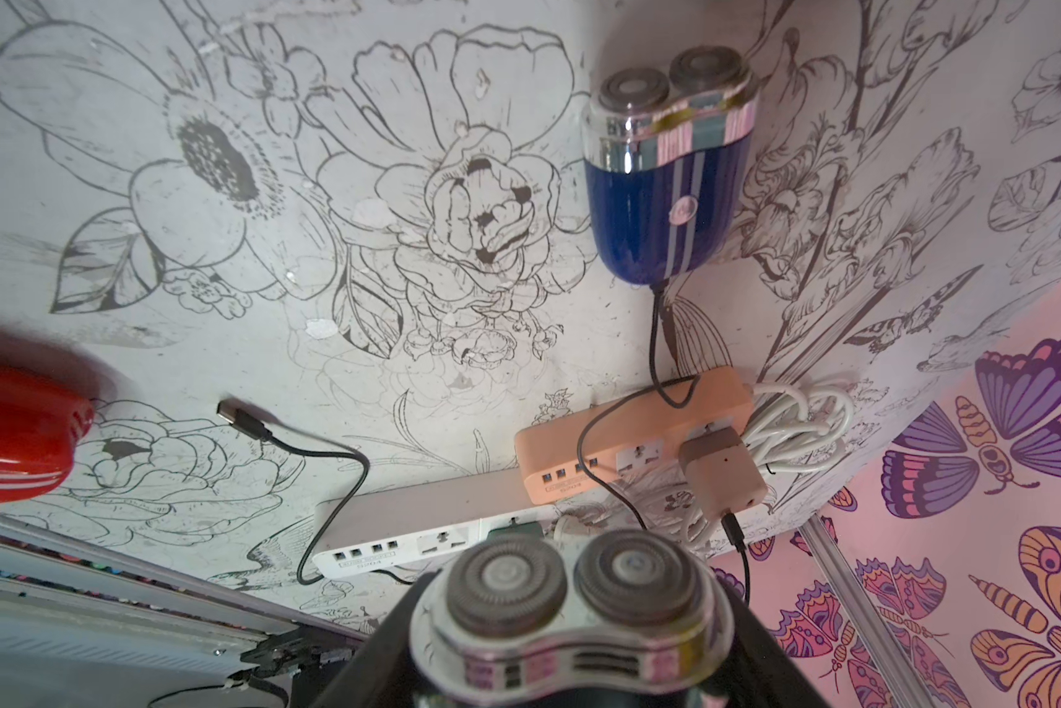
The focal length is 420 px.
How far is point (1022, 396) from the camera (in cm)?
42.4
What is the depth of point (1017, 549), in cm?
46.8
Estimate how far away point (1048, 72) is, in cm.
18.8
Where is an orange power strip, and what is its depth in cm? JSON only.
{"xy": [633, 442], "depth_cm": 26.7}
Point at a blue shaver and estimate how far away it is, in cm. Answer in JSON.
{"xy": [666, 130], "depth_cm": 12.1}
